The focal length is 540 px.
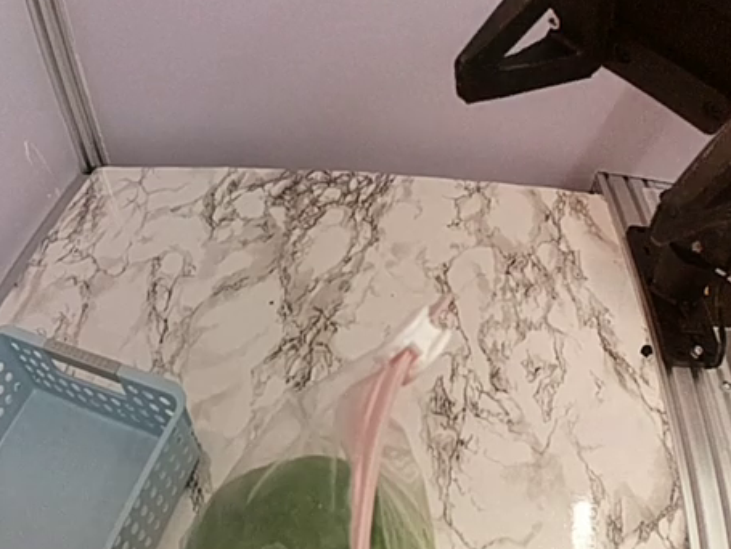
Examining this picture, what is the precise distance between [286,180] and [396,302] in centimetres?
24.2

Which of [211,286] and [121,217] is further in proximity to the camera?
[121,217]

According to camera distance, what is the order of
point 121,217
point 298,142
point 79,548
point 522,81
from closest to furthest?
point 522,81
point 79,548
point 121,217
point 298,142

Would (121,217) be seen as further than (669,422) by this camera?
Yes

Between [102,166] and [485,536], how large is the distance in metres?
0.724

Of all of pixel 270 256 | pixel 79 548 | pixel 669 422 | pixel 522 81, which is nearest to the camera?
pixel 522 81

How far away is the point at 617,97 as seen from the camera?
606 mm

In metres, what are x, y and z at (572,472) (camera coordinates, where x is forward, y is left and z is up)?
(0.397, -0.168, -0.158)

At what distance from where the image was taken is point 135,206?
0.645 m

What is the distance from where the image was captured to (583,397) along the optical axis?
0.447 meters

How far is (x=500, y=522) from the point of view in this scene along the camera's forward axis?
37.0 centimetres

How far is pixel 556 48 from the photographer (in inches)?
6.58

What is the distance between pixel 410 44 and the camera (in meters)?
0.591

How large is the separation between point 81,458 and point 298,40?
1.658 feet

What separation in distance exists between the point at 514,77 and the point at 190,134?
0.644 m

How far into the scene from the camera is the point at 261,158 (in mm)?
731

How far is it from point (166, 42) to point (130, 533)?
22.38 inches

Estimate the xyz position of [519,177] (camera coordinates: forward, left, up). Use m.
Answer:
(0.707, -0.208, 0.132)

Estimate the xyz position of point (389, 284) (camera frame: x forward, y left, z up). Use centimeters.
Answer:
(54.5, -2.4, -1.0)

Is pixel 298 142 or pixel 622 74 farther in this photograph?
pixel 298 142

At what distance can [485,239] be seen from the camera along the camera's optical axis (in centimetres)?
59.3

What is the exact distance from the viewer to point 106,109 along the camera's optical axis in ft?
2.284

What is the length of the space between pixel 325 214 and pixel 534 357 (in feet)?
0.942
